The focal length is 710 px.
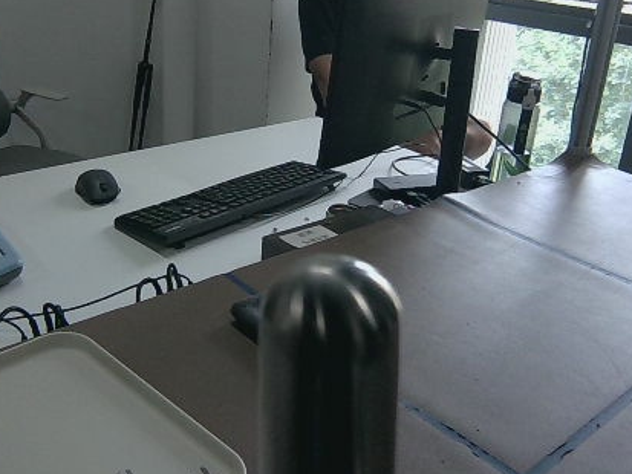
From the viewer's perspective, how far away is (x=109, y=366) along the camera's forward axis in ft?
2.127

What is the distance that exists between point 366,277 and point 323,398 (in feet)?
0.063

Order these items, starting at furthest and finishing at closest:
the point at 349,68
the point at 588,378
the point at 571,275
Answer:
the point at 349,68, the point at 571,275, the point at 588,378

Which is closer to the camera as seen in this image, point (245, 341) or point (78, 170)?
point (245, 341)

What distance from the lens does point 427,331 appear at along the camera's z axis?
2.497ft

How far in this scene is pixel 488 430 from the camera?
2.055 ft

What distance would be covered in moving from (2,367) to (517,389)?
472 millimetres

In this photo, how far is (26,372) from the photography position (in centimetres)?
63.5

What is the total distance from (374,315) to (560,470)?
0.548 m

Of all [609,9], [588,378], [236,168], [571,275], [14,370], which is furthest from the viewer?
[236,168]

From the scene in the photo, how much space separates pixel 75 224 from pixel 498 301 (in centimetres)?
70.1

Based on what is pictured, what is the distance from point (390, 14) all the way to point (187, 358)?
0.658 metres

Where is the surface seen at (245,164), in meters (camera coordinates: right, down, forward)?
(-0.149, -0.154, 1.495)

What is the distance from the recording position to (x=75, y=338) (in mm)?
676

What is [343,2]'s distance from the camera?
39.03 inches

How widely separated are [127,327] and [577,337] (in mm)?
467

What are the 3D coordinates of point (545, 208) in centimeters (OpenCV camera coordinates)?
(34.5, -4.4, 109.7)

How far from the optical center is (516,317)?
79.9 cm

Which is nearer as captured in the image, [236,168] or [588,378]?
[588,378]

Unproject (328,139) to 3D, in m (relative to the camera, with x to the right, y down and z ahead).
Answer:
(0.018, -0.147, 1.073)

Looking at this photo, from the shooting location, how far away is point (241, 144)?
1612mm

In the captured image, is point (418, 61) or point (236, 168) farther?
point (236, 168)

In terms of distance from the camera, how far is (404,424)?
2.043 feet
